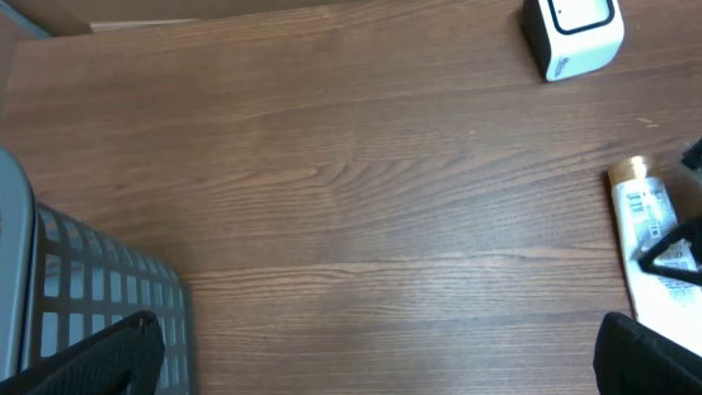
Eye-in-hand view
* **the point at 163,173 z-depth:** 56cm.
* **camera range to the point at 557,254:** 46cm.
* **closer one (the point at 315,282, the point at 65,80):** The point at 315,282.
